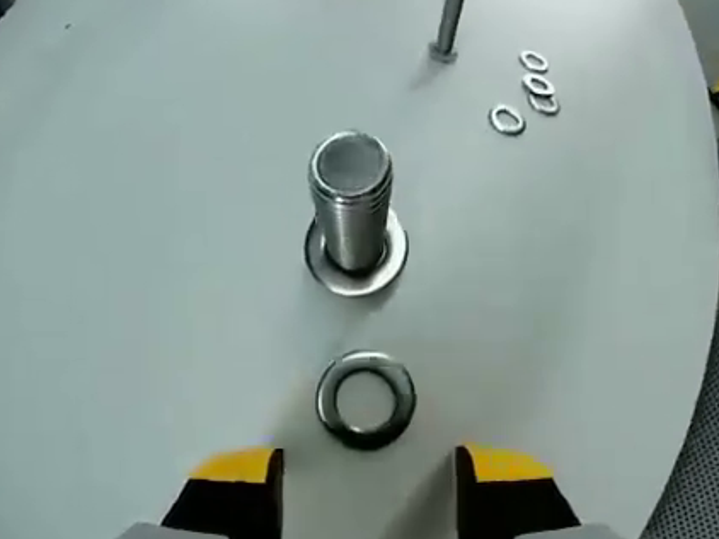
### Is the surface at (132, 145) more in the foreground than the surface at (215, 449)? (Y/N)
N

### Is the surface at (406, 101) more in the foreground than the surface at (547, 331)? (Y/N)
N

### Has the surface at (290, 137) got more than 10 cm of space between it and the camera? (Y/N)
Y

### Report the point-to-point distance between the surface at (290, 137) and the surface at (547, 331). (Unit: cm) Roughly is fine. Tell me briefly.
About 14 cm apart.

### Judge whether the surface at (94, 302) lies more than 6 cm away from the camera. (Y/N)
Y

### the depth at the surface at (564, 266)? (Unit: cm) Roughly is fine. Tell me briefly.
Approximately 14 cm.

